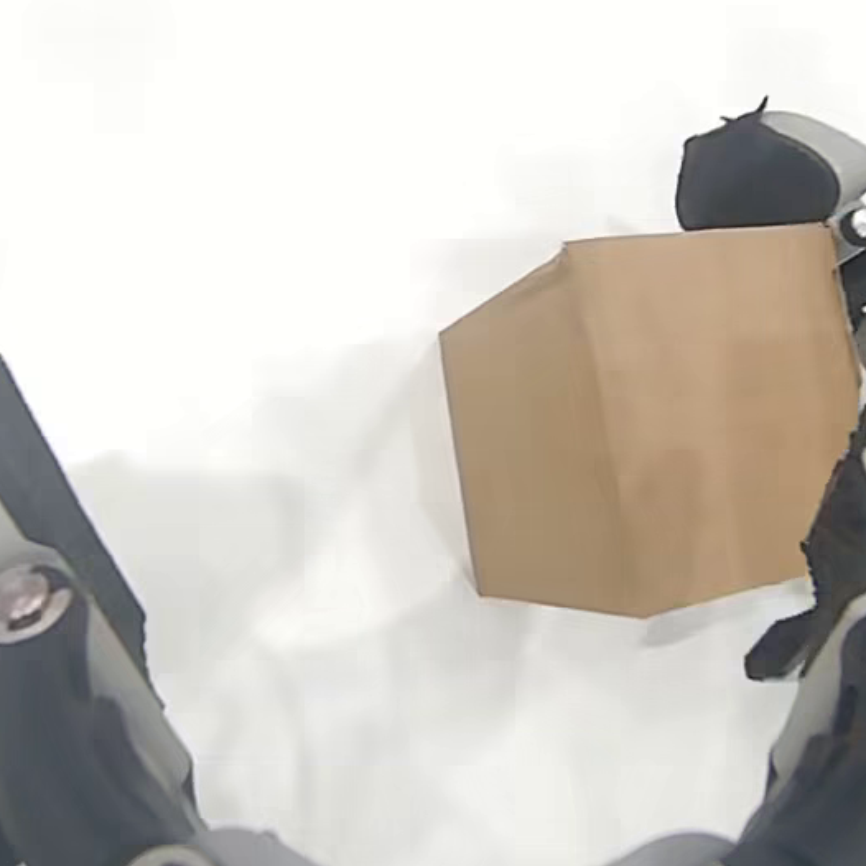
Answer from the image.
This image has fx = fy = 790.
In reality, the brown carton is 10.5 cm wide.
